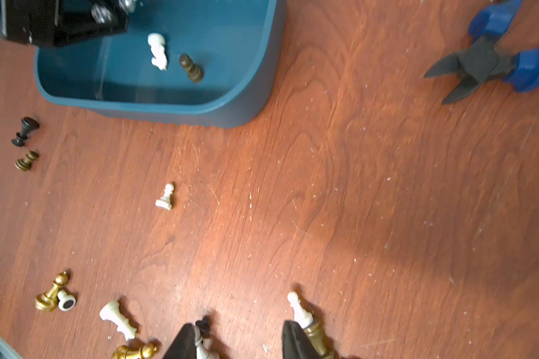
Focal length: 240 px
- Taking min over x of the image's centre point and the white pawn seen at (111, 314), which would be picked, the object or the centre? Return JSON.
- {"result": "the object"}
- Is the white pawn more or less of a hazard to an arm working on the right side of the view than to one on the left? Return JSON.
- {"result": "less"}
